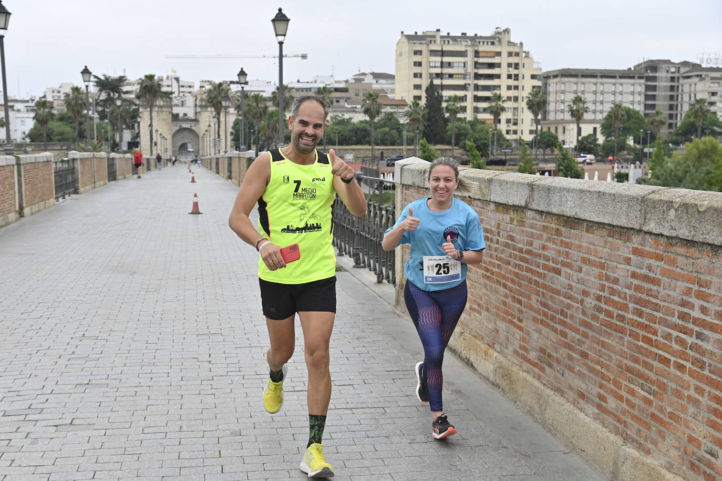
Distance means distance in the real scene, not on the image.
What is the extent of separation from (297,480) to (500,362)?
7.48 feet

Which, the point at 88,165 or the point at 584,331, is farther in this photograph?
the point at 88,165

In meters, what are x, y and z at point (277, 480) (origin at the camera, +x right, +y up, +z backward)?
(-0.45, -1.30, -4.39)

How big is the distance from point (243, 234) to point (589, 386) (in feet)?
7.28

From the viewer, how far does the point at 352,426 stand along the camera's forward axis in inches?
209

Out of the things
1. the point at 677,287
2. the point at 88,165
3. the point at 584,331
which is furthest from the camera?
the point at 88,165

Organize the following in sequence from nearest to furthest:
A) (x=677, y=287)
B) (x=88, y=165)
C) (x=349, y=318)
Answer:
(x=677, y=287) → (x=349, y=318) → (x=88, y=165)

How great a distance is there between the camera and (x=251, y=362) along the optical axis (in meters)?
6.89

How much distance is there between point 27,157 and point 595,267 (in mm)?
18606

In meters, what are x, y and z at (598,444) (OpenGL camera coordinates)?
(1.35, -1.16, -4.58)

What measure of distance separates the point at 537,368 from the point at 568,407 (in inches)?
22.9

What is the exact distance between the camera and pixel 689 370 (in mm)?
3795

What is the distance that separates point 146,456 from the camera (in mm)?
4703

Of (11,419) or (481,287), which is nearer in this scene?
(11,419)

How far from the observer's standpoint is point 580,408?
192 inches

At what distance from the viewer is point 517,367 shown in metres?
5.86

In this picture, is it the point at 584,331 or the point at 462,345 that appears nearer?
the point at 584,331

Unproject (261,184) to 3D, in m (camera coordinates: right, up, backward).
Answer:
(-0.56, 0.32, -4.54)

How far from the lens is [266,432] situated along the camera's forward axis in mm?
5164

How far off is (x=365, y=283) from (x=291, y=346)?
616cm

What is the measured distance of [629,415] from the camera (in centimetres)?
432

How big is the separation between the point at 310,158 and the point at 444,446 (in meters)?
1.94

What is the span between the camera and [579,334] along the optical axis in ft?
16.1
